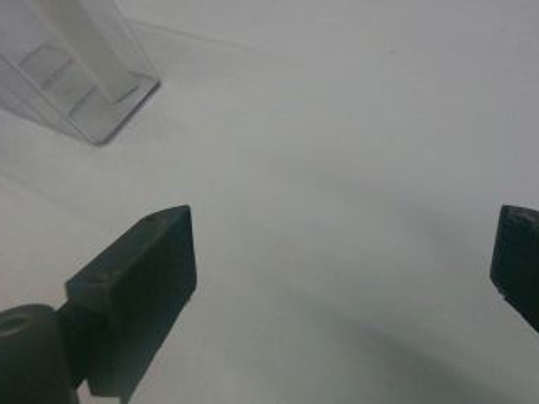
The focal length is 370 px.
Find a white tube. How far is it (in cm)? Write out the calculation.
Location: (61, 22)
Endpoints: (70, 53), (99, 29)
Span in the image = sqrt((99 - 70)^2 + (53 - 29)^2) = 38 px
Real span: about 2.0 cm
Depth = focal length * real span / span in the image = 370 * 2.0 / 38 = 19.5 cm
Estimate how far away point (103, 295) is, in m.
0.06
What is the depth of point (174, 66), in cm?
24.0
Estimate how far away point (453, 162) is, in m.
0.17
